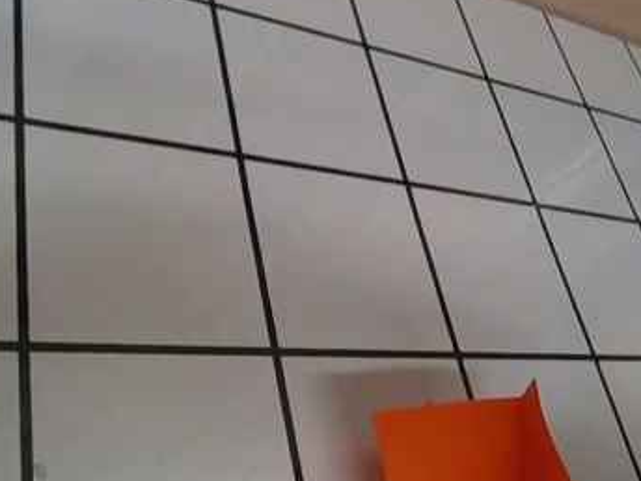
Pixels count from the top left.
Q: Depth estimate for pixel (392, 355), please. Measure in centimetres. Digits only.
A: 33.3
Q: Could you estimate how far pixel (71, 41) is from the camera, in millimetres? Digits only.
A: 334
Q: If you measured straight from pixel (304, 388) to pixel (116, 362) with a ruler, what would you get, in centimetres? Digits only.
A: 7.8
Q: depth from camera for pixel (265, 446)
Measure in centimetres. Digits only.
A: 27.7
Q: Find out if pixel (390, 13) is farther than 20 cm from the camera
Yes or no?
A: yes
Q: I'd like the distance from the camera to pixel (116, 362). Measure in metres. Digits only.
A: 0.265
